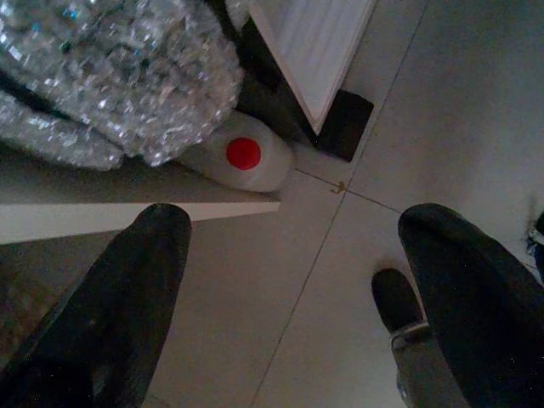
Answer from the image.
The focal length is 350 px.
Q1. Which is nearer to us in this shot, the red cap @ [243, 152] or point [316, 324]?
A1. The red cap @ [243, 152] is in front.

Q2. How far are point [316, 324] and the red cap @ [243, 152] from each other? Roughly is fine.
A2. Roughly 373 millimeters.

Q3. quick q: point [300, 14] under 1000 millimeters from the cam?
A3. yes

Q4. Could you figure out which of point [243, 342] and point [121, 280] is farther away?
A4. It's point [243, 342].

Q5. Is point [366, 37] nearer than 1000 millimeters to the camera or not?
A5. yes

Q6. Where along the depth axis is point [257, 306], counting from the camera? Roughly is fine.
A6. Around 694 millimeters.

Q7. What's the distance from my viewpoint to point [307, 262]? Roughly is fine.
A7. 672 millimeters, roughly.

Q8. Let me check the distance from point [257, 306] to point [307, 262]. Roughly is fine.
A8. I'd say 137 millimeters.

